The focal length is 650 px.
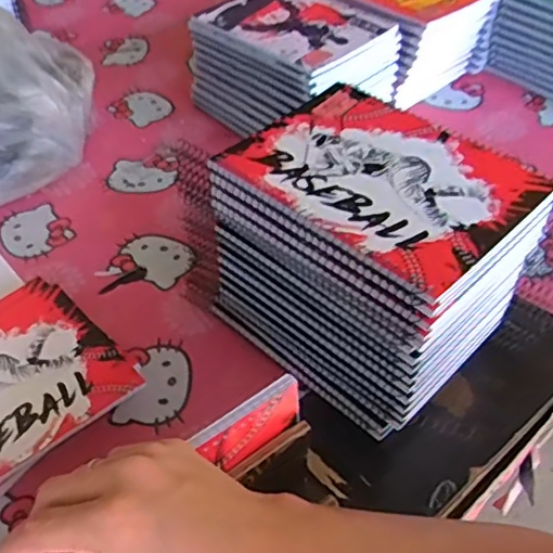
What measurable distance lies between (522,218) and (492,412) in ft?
0.628

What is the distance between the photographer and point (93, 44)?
3.312 ft

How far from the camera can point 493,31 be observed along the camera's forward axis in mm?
927

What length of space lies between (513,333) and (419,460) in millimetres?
159

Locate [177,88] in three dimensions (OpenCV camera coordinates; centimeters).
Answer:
(-13.8, -25.9, 90.8)

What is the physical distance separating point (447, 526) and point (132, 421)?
28.2 cm

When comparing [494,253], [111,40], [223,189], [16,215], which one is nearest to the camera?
[494,253]

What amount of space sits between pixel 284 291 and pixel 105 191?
337 mm

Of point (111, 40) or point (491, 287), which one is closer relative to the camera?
point (491, 287)

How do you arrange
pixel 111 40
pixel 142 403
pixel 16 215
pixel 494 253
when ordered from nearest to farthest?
pixel 494 253
pixel 142 403
pixel 16 215
pixel 111 40

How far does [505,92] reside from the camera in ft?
3.052

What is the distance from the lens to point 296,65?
0.729 meters

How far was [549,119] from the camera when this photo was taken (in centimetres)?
92.1

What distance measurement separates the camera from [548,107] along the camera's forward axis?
91.7 centimetres

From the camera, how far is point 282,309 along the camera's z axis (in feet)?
1.779

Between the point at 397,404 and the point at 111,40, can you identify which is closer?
the point at 397,404

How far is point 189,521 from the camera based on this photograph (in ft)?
0.946

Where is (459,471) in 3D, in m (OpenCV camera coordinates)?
(0.145, 0.155, 0.525)

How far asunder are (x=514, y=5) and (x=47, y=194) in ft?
2.146

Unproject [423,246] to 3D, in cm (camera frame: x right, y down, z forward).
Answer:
(9.4, -1.9, 43.0)

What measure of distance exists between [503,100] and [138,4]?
2.004 feet

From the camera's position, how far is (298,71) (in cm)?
72.9

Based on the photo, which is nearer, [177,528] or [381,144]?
[177,528]
